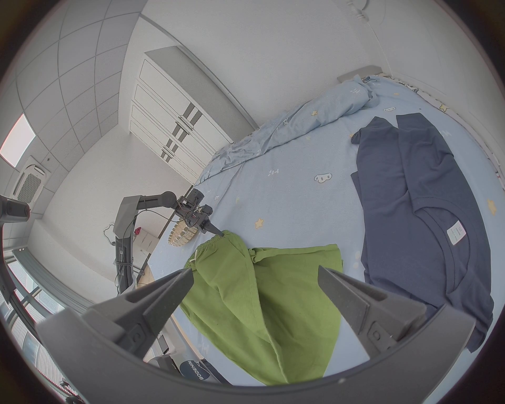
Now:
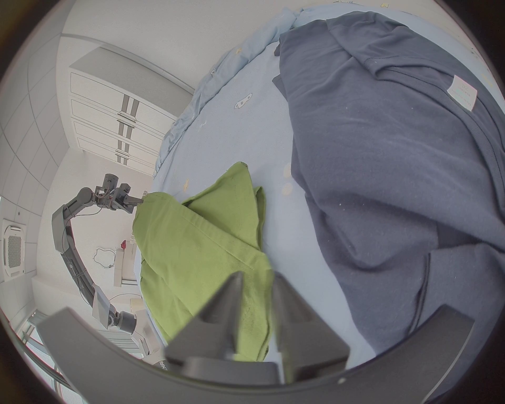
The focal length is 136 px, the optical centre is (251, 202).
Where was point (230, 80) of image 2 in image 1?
[301, 136]
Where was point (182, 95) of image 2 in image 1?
[240, 120]
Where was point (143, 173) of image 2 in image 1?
[181, 175]
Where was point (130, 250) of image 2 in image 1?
[143, 239]
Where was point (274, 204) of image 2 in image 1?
[347, 271]
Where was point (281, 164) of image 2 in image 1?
[354, 250]
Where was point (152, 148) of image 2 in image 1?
[198, 158]
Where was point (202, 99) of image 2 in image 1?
[271, 143]
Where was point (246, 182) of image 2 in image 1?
[340, 259]
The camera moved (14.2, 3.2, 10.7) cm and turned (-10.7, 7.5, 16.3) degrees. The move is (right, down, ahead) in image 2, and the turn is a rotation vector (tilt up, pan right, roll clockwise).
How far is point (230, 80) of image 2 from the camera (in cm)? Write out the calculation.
In image 1: (301, 136)
Lens distortion: too large to triangulate
Depth ≈ 43.8 cm
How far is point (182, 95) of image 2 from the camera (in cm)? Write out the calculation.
In image 1: (240, 120)
Lens distortion: too large to triangulate
Depth ≈ 121.8 cm
